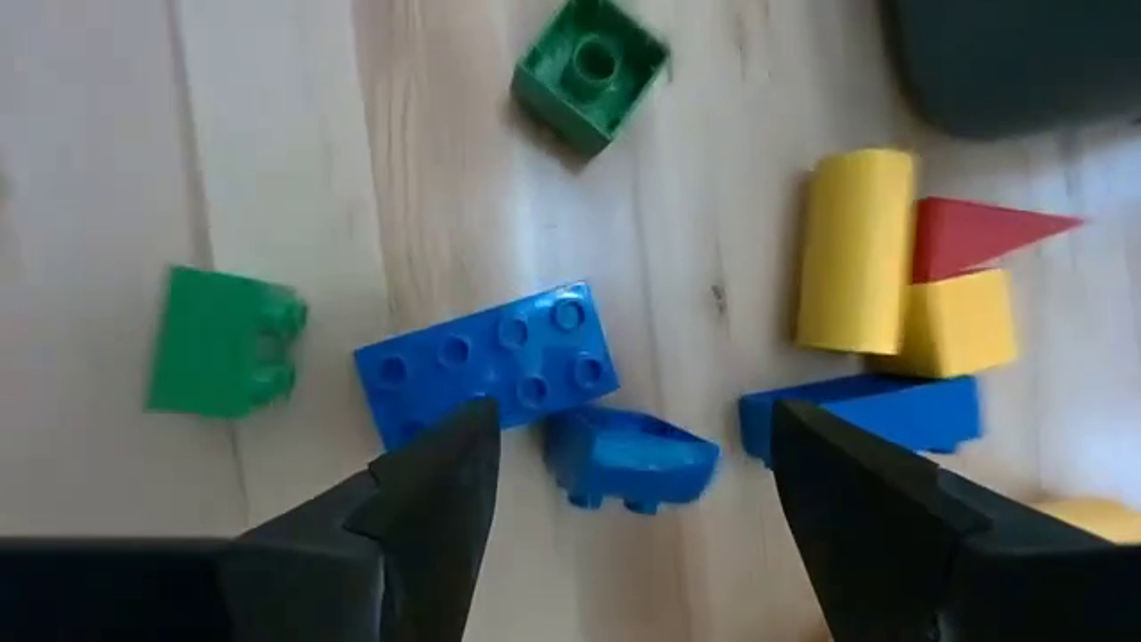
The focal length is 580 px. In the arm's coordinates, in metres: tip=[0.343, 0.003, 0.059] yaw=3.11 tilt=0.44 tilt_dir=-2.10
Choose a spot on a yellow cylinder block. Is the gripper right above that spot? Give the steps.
Yellow cylinder block: pixel (853, 250)
Going straight down, the gripper lands at: (583, 401)
Offset right in the image ≈ 0.083 m
Offset up in the image ≈ 0.043 m
Image right, in the arm's axes = (cos(yaw), sin(yaw)) = (cos(3.11), sin(3.11)) = (-1.000, 0.032)
Image up, in the arm's axes = (-sin(yaw), cos(yaw)) = (-0.032, -1.000)
Move = offset right × image right + offset up × image up = 0.083 × (-1.000, 0.032) + 0.043 × (-0.032, -1.000) = (-0.084, -0.040) m
New position = tip + move = (0.343, 0.003) + (-0.084, -0.040) = (0.259, -0.037) m
Length of the move = √((-0.084)² + (-0.040)²) = 0.093 m
Lined up (within 0.02 m)? 0.093 ≥ 0.02, so no
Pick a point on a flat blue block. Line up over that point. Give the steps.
Flat blue block: pixel (485, 364)
Going straight down, the gripper lands at: (583, 401)
Offset right in the image ≈ -0.025 m
Offset up in the image ≈ 0.009 m
Image right, in the arm's axes = (cos(yaw), sin(yaw)) = (cos(3.11), sin(3.11)) = (-1.000, 0.032)
Image up, in the arm's axes = (-sin(yaw), cos(yaw)) = (-0.032, -1.000)
Move = offset right × image right + offset up × image up = -0.025 × (-1.000, 0.032) + 0.009 × (-0.032, -1.000) = (0.025, -0.010) m
New position = tip + move = (0.343, 0.003) + (0.025, -0.010) = (0.368, -0.007) m
Length of the move = √(0.025² + (-0.010)²) = 0.027 m
Lined up to begin with (within 0.02 m)? 0.027 ≥ 0.02, so no
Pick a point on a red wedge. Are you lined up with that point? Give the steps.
Red wedge: pixel (981, 232)
Going straight down, the gripper lands at: (583, 401)
Offset right in the image ≈ 0.119 m
Offset up in the image ≈ 0.048 m
Image right, in the arm's axes = (cos(yaw), sin(yaw)) = (cos(3.11), sin(3.11)) = (-1.000, 0.032)
Image up, in the arm's axes = (-sin(yaw), cos(yaw)) = (-0.032, -1.000)
Move = offset right × image right + offset up × image up = 0.119 × (-1.000, 0.032) + 0.048 × (-0.032, -1.000) = (-0.121, -0.044) m
New position = tip + move = (0.343, 0.003) + (-0.121, -0.044) = (0.222, -0.041) m
Length of the move = √((-0.121)² + (-0.044)²) = 0.129 m
Lined up (within 0.02 m)? 0.129 ≥ 0.02, so no
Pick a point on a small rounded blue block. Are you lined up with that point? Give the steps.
Small rounded blue block: pixel (635, 459)
Going straight down, the gripper lands at: (583, 401)
Offset right in the image ≈ 0.007 m
Offset up in the image ≈ -0.012 m
Image right, in the arm's axes = (cos(yaw), sin(yaw)) = (cos(3.11), sin(3.11)) = (-1.000, 0.032)
Image up, in the arm's axes = (-sin(yaw), cos(yaw)) = (-0.032, -1.000)
Move = offset right × image right + offset up × image up = 0.007 × (-1.000, 0.032) + (-0.012) × (-0.032, -1.000) = (-0.007, 0.012) m
New position = tip + move = (0.343, 0.003) + (-0.007, 0.012) = (0.336, 0.015) m
Length of the move = √((-0.007)² + 0.012²) = 0.014 m
Lined up (within 0.02 m)? 0.014 < 0.02, so yes
